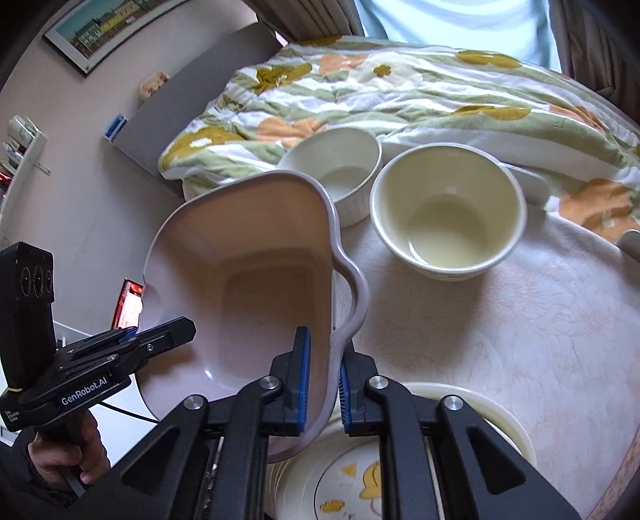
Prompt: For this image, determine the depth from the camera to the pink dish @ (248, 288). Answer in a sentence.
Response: The range from the camera to the pink dish @ (248, 288) is 18.0 centimeters.

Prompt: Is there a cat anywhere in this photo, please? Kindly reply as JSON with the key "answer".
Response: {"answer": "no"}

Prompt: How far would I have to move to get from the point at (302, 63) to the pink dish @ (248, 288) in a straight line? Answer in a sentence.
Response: Going straight from the point at (302, 63) to the pink dish @ (248, 288) covers 116.1 centimeters.

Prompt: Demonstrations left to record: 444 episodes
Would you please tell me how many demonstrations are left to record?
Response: 444 episodes

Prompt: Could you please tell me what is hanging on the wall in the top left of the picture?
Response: It is a framed picture.

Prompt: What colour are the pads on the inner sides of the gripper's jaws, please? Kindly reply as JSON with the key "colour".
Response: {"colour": "blue"}

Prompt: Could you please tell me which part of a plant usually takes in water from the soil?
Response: The roots

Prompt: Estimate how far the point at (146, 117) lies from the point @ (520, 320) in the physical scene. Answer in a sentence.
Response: distance from the point @ (520, 320) to the point at (146, 117) is roughly 126.0 centimeters

